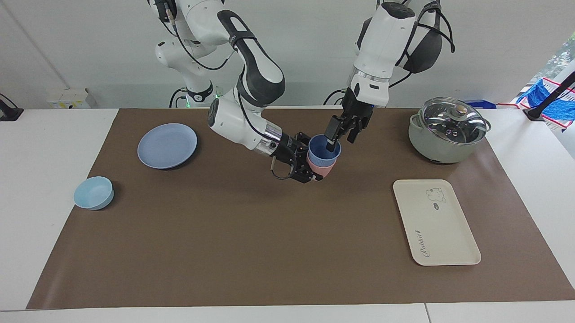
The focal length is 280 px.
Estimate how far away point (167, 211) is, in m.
0.944
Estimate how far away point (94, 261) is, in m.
0.843
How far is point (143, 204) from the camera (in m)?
0.958
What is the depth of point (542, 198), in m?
1.013
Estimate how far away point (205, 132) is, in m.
1.159
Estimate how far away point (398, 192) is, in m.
0.991
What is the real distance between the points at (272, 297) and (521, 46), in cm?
213.5
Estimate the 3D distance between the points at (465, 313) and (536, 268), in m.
0.302
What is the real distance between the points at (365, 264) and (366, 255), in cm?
2.9
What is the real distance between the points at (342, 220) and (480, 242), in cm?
45.2
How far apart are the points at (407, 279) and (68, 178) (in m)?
1.218
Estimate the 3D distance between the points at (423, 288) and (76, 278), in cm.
102.4
